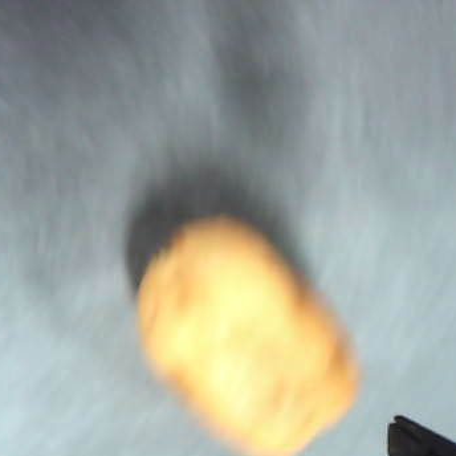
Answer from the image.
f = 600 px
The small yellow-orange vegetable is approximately 5.5 cm in width.
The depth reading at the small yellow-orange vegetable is 18.7 cm.
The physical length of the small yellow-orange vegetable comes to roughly 8.1 cm.
